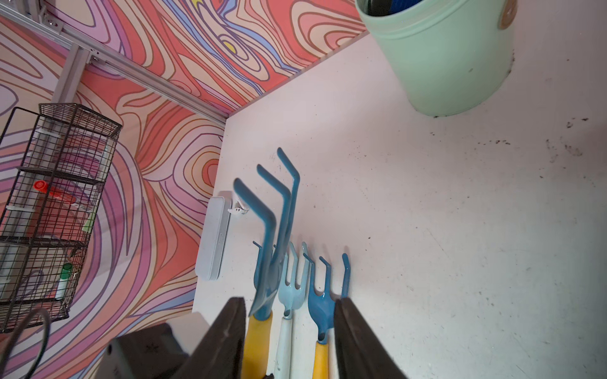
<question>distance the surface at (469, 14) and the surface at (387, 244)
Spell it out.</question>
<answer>Twenty-three centimetres</answer>
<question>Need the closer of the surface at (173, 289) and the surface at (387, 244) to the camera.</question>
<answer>The surface at (387, 244)</answer>
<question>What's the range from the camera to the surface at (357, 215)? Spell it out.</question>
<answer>Thirty-two centimetres</answer>
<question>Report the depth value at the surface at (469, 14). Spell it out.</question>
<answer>Sixteen centimetres</answer>
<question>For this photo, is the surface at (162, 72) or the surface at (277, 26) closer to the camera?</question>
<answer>The surface at (277, 26)</answer>
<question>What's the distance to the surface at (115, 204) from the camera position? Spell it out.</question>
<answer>Fifty-six centimetres</answer>
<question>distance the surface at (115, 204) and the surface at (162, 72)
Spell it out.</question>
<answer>Thirty-seven centimetres</answer>
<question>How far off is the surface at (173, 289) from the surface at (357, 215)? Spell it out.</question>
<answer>Sixty-one centimetres</answer>
